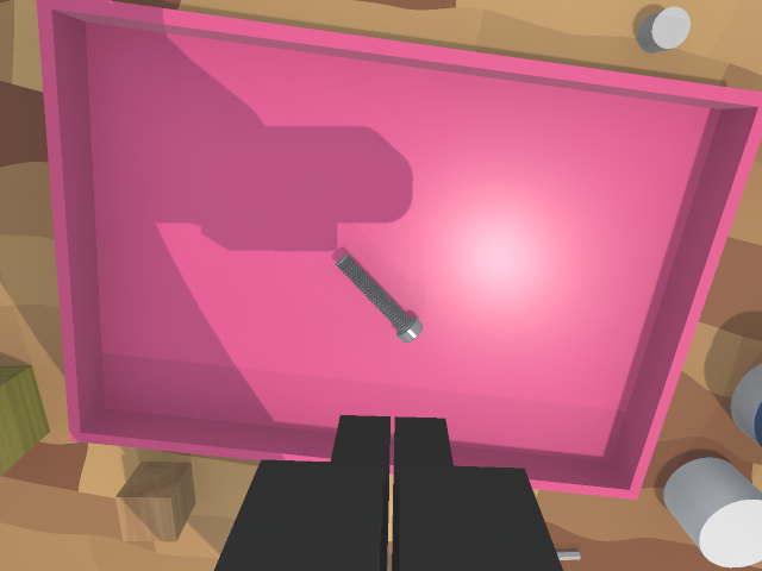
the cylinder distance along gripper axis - 0.098 m.
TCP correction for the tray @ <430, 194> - 0.015 m to the right / 0.045 m up.
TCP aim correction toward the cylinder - 0.153 m to the right / 0.099 m down.
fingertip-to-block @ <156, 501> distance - 0.175 m.
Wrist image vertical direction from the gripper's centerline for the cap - Up.
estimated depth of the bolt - 0.216 m.
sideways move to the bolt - 0.006 m to the left.
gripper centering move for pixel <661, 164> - 0.114 m to the right / 0.058 m up.
